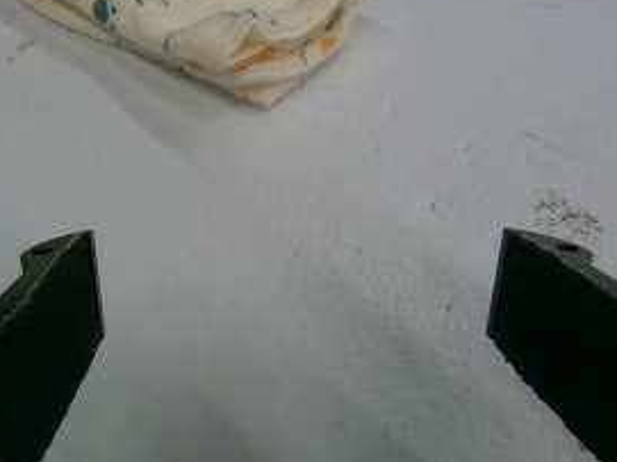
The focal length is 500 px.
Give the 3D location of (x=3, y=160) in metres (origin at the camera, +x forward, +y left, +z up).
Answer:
(0.169, 0.112, 0.026)

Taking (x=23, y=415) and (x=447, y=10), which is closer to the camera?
(x=23, y=415)

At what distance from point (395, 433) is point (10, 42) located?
225 mm

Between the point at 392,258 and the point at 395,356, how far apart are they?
0.094 ft

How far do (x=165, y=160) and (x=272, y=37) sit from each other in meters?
0.054

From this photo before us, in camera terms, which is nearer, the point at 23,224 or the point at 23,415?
the point at 23,415

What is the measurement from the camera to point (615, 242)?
0.146 meters

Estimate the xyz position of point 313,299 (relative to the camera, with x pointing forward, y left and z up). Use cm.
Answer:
(13.6, -0.1, -1.9)

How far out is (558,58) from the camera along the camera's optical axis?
0.189 m

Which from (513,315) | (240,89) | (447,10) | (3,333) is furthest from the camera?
(447,10)

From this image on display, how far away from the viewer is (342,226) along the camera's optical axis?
15.0 cm

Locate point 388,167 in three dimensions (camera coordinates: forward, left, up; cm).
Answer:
(16.3, -2.5, 2.0)

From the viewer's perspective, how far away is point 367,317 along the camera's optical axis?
0.134m

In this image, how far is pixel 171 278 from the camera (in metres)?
0.140

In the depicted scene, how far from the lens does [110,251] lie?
0.146 metres

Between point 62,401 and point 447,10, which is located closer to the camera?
point 62,401

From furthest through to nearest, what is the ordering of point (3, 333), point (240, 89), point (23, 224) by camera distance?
point (240, 89), point (23, 224), point (3, 333)

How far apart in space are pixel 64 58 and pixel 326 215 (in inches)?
5.45

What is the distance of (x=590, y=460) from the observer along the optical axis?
0.115 metres

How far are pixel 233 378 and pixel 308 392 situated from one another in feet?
0.063

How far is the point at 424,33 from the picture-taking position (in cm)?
20.0

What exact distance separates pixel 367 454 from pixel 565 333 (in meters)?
0.053

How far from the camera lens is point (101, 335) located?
0.097 meters
